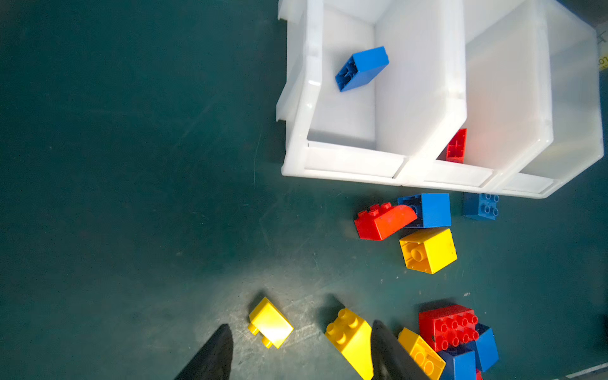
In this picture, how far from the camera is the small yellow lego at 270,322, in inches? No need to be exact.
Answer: Maybe 7 inches.
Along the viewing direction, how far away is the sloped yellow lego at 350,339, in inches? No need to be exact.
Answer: The depth is 7 inches.
